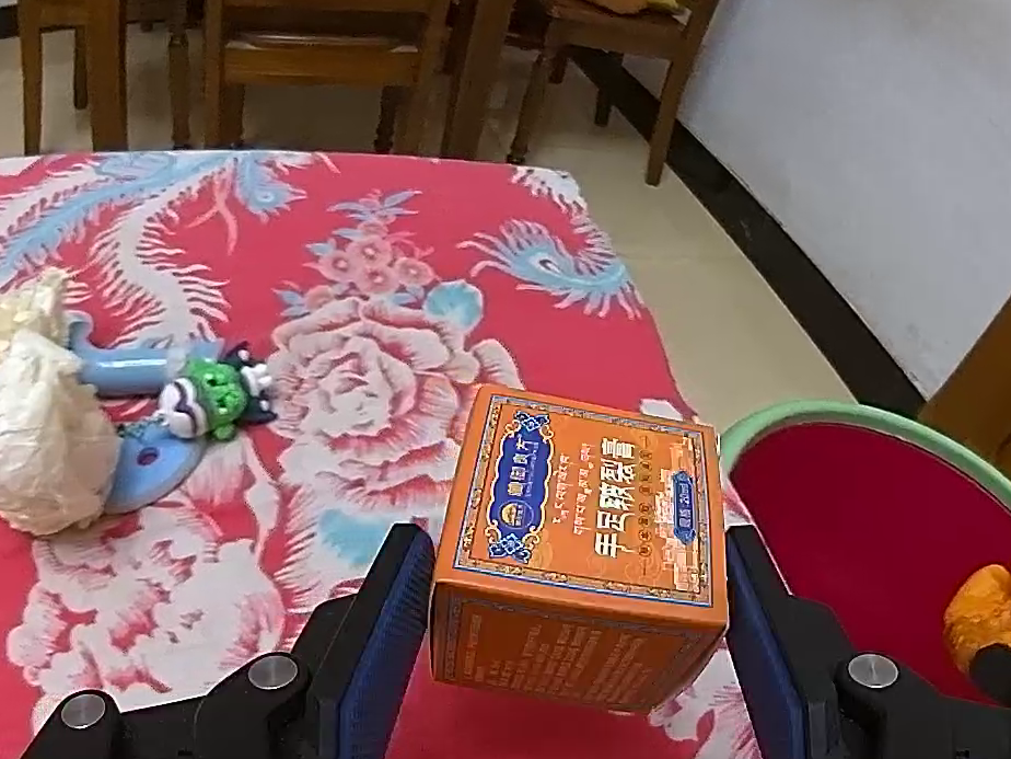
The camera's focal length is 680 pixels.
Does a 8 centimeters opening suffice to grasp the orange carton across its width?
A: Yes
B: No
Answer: A
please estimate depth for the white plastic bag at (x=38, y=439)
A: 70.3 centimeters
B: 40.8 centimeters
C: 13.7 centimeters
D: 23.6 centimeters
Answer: C
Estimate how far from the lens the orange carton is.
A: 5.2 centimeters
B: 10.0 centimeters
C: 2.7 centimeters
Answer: B
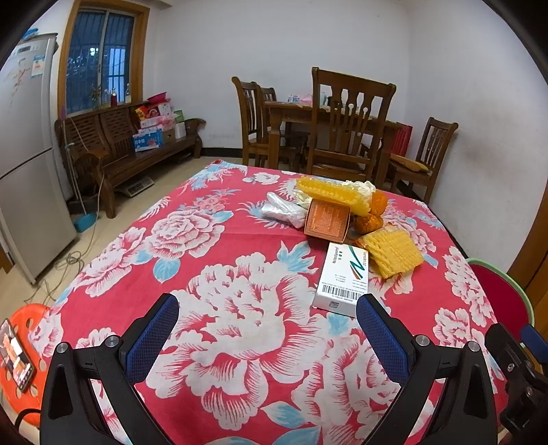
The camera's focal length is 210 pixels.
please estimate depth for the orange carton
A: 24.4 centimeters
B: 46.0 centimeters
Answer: A
